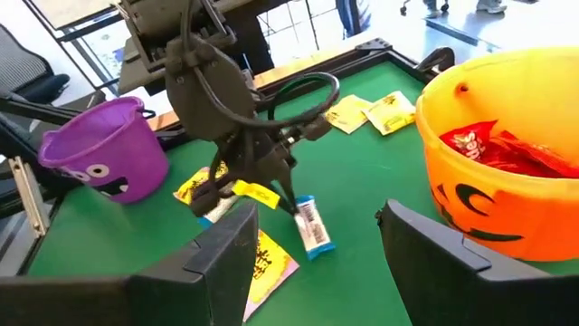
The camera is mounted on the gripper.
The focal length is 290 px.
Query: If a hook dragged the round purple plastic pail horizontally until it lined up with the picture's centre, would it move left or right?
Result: right
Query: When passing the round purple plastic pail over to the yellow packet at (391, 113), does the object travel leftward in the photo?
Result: no
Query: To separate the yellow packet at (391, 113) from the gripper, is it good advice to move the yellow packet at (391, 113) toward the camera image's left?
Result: no
